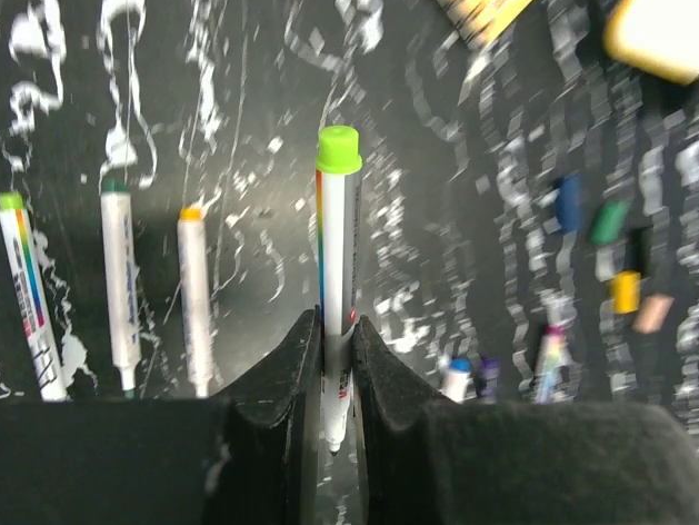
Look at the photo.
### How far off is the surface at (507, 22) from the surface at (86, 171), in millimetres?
270 mm.

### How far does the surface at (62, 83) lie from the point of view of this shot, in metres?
0.208 m.

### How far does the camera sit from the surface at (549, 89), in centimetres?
31.7 cm.

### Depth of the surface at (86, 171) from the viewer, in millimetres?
214 mm.

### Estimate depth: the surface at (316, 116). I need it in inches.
10.0 in.

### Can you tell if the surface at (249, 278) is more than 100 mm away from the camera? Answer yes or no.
Yes.

